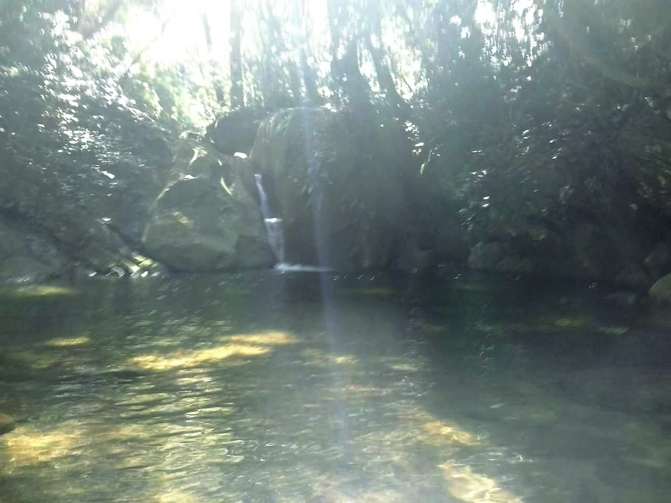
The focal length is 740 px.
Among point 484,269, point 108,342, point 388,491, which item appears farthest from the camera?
point 484,269

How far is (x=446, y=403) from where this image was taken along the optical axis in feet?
17.9

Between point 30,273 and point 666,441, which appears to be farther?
point 30,273

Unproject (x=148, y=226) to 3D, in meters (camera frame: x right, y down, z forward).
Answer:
(-4.54, -0.62, 17.91)

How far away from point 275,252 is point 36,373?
11.9 metres

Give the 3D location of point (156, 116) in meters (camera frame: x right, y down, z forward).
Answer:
(-5.57, -4.20, 22.98)

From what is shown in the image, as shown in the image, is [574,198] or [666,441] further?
[574,198]

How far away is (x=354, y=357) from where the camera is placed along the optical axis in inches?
282

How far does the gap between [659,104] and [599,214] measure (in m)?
3.56

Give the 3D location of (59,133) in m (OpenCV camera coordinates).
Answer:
(-7.20, -3.07, 19.28)

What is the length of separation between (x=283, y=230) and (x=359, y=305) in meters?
7.84

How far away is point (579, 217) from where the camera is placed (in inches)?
541

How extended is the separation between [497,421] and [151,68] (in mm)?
23031

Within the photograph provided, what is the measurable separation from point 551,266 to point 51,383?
10.7m

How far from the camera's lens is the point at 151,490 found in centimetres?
390

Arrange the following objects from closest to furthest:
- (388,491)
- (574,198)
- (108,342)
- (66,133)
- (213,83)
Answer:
(388,491)
(108,342)
(574,198)
(66,133)
(213,83)

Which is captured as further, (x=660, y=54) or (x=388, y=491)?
(x=660, y=54)

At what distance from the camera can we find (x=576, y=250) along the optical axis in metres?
13.9

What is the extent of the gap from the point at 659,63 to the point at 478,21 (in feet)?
17.5

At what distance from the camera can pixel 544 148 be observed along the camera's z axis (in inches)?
483

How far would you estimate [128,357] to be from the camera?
728 centimetres

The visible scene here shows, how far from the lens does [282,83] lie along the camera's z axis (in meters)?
20.6

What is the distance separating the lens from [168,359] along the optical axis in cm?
714
